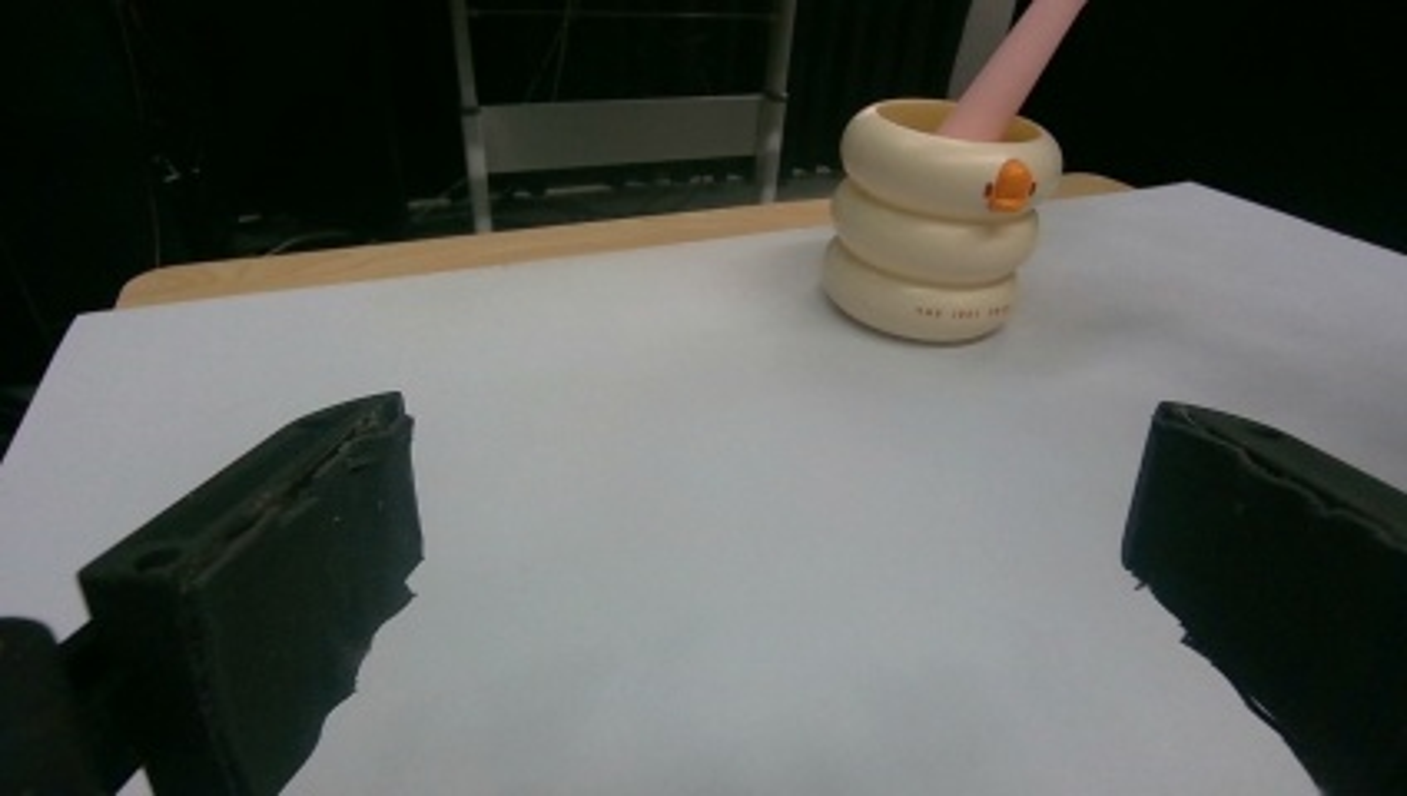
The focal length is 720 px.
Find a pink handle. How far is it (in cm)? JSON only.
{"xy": [993, 97], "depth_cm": 33.3}
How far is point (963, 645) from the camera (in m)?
0.212
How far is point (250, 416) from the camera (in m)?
0.277
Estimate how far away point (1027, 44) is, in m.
0.327
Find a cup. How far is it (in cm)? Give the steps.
Position in the image: (934, 200)
Edge pixels: (835, 199), (1032, 243)
Size in pixels = √((1032 - 835)² + (243 - 199)²) = 202 px
True size ≈ 9.4 cm
Distance from the camera = focal length × true size / size in pixels = 720 × 9.4 / 202 = 33.5 cm
